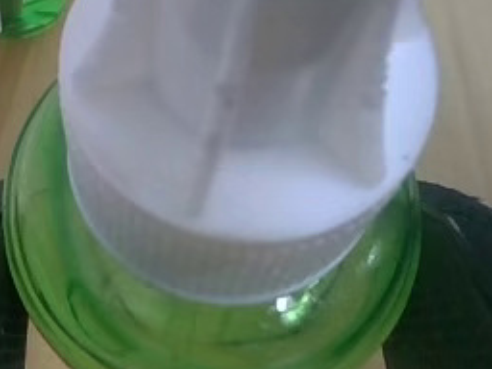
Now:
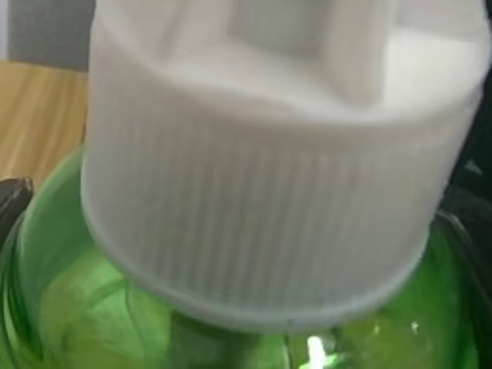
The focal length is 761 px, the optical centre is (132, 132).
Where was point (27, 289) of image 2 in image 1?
moved
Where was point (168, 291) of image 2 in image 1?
moved
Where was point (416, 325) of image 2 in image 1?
moved
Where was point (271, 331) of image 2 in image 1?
moved
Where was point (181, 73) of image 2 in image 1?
moved
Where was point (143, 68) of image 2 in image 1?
moved
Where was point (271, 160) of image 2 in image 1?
moved
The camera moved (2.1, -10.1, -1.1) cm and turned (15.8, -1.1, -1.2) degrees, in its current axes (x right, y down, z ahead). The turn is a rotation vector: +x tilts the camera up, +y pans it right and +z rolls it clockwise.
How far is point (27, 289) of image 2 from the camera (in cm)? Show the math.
Same point in image 1: it moved, so can't triangulate
Estimated depth: about 6.4 cm
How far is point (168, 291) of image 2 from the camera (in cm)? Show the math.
Same point in image 1: it moved, so can't triangulate
Estimated depth: about 5.7 cm
